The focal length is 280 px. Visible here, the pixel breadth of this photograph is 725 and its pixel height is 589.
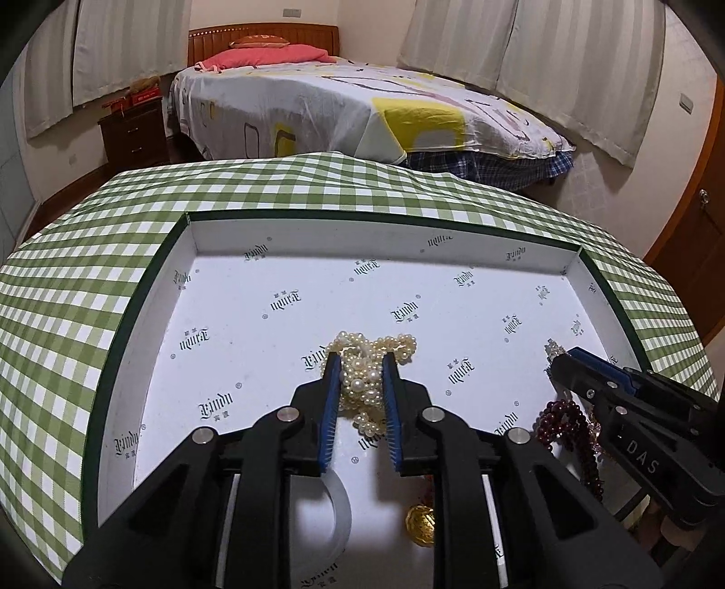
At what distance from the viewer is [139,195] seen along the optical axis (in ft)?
0.731

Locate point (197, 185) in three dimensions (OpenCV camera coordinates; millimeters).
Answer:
(-169, -109, 234)

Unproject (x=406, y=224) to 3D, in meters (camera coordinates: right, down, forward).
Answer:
(0.029, -0.045, 0.180)

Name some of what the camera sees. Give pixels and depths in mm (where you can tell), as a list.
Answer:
- red beads (562, 419): 112 mm
- pearl strands (369, 363)

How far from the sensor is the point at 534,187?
4.478 ft

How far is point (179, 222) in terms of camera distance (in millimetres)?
150

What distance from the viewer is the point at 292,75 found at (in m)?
0.470

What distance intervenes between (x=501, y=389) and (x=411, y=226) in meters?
0.118

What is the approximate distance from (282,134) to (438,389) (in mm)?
546

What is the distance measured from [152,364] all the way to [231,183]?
0.639ft

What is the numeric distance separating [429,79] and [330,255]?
1.609 m

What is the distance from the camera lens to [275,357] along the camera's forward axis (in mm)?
137

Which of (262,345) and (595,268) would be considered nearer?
(262,345)

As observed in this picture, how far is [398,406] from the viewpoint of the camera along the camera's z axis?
81 mm

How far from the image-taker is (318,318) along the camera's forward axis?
157mm

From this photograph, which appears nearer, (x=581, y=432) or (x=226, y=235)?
(x=581, y=432)

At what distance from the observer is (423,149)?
16.20 inches
